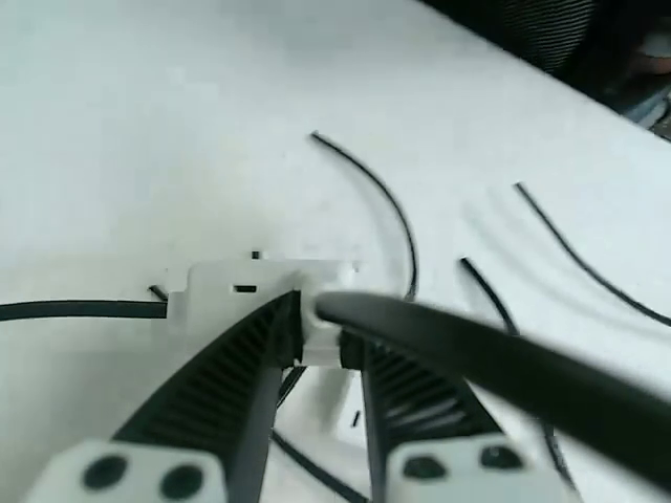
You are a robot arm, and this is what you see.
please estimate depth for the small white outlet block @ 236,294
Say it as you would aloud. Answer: one hundred forty-two millimetres
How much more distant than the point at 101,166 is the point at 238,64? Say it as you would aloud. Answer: thirty-nine millimetres
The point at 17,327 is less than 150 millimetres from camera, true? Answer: nope
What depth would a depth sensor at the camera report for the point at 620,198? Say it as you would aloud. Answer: two hundred seventy-six millimetres
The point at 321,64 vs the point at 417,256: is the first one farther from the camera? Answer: yep
